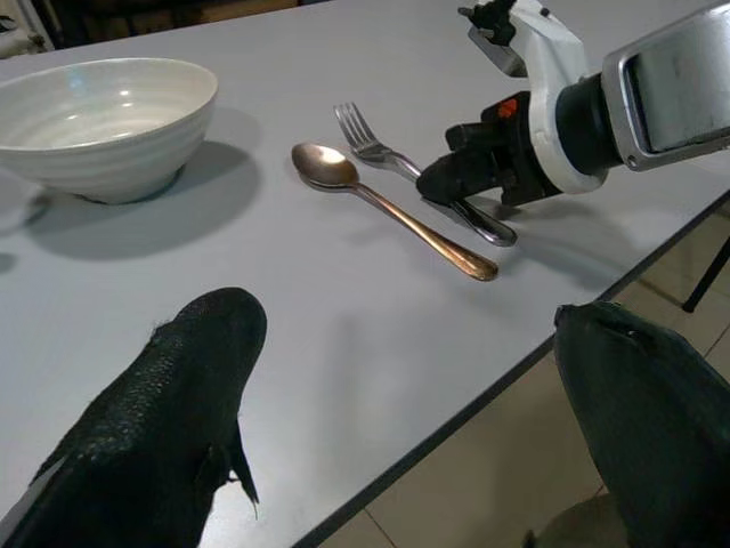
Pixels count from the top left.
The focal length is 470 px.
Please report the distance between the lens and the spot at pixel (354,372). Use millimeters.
Approx. 220 mm
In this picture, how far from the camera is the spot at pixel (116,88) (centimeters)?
Approx. 35.3 cm
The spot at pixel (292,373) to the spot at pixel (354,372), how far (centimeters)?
Approx. 2.9 cm
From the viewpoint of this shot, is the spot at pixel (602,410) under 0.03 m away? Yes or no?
No
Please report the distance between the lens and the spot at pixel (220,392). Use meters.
Approx. 0.076 m
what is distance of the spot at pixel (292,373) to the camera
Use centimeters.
Approx. 21.9 cm
